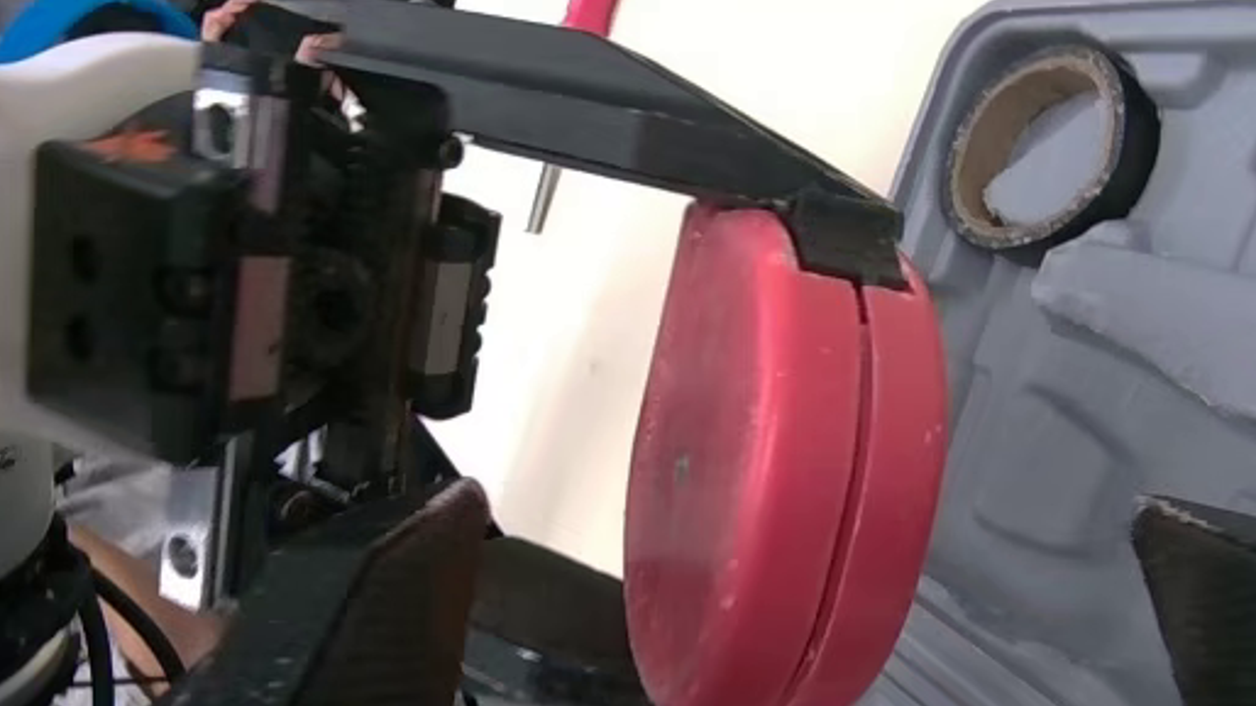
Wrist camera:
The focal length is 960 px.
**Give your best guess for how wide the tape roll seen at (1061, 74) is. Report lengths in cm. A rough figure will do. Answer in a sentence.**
The width across the tape roll seen at (1061, 74) works out to 4 cm.

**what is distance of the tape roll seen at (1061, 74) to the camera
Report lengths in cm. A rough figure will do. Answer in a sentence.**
The distance between the lens and the tape roll seen at (1061, 74) is 18 cm.

